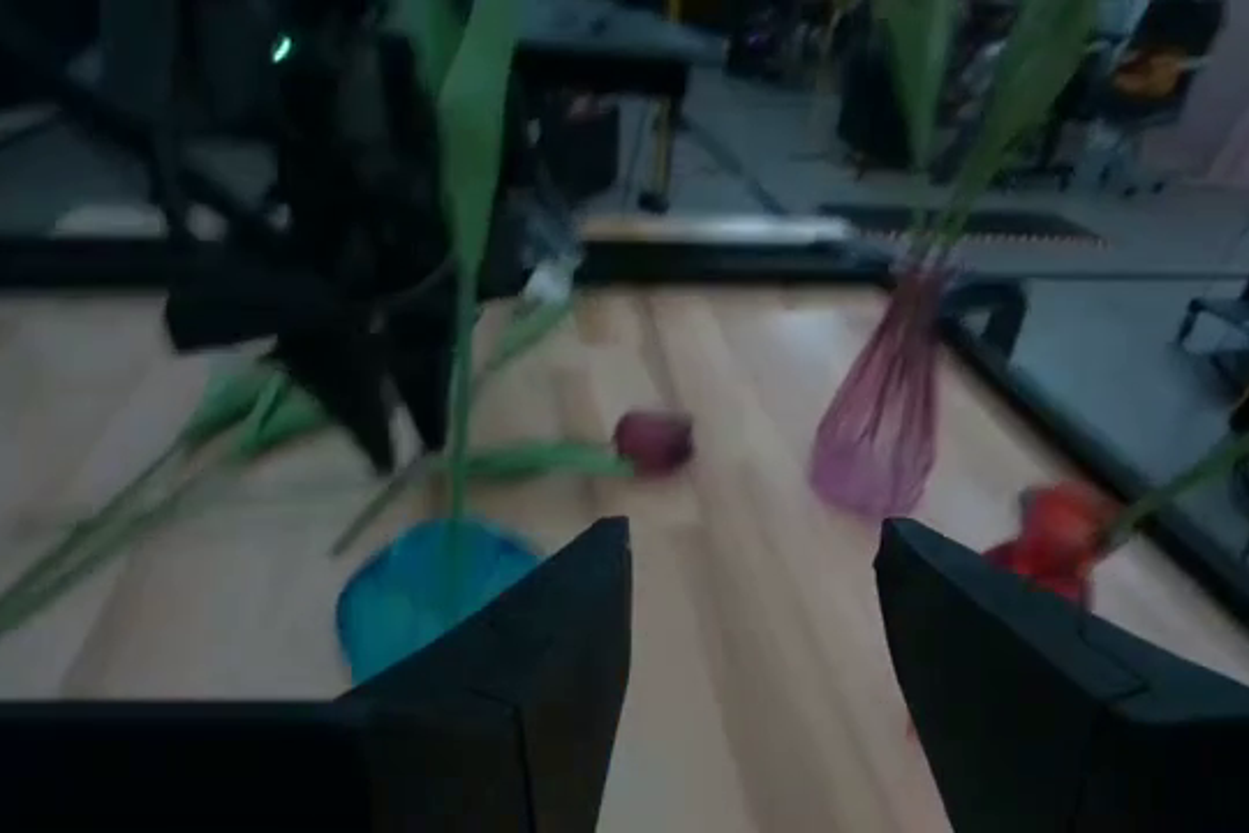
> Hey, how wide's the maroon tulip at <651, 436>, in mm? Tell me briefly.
Width-wise, the maroon tulip at <651, 436> comes in at 45 mm.
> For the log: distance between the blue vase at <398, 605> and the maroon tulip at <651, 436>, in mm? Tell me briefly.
Between the blue vase at <398, 605> and the maroon tulip at <651, 436>, the distance is 207 mm.
